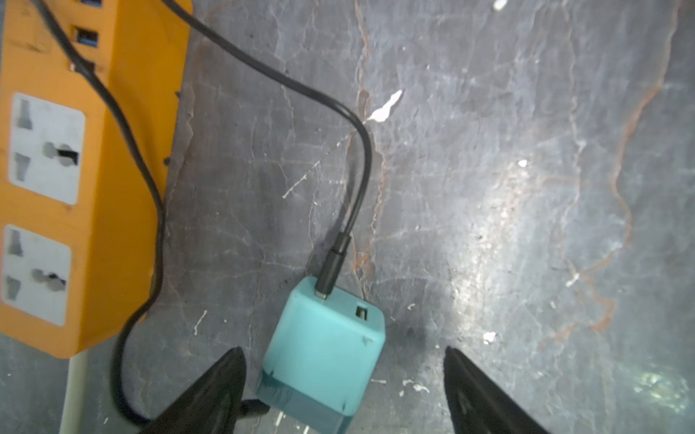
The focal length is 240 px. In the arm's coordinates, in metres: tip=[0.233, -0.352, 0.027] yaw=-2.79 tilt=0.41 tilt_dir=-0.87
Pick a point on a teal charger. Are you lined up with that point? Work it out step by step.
Teal charger: pixel (323, 361)
Going straight down, the gripper lands at: (343, 360)
Error right in the picture ≈ -0.006 m
Error up in the picture ≈ 0.004 m
Picture right, in the arm's axes = (cos(yaw), sin(yaw)) = (cos(-2.79), sin(-2.79)) = (-0.939, -0.344)
Picture up, in the arm's axes = (-sin(yaw), cos(yaw)) = (0.344, -0.939)
Move = error right × picture right + error up × picture up = -0.006 × (-0.939, -0.344) + 0.004 × (0.344, -0.939) = (0.007, -0.002) m
New position = tip + move = (0.233, -0.352) + (0.007, -0.002) = (0.240, -0.354) m
Length of the move = √(0.007² + (-0.002)²) = 0.007 m
Lined up (within 0.02 m)? 0.007 < 0.02, so yes
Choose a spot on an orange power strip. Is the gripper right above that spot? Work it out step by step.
Orange power strip: pixel (124, 150)
Going straight down, the gripper lands at: (343, 360)
Error right in the picture ≈ -0.091 m
Error up in the picture ≈ 0.077 m
Picture right, in the arm's axes = (cos(yaw), sin(yaw)) = (cos(-2.79), sin(-2.79)) = (-0.939, -0.344)
Picture up, in the arm's axes = (-sin(yaw), cos(yaw)) = (0.344, -0.939)
Move = error right × picture right + error up × picture up = -0.091 × (-0.939, -0.344) + 0.077 × (0.344, -0.939) = (0.112, -0.041) m
New position = tip + move = (0.233, -0.352) + (0.112, -0.041) = (0.345, -0.393) m
Length of the move = √(0.112² + (-0.041)²) = 0.119 m
Lined up (within 0.02 m)? 0.119 ≥ 0.02, so no
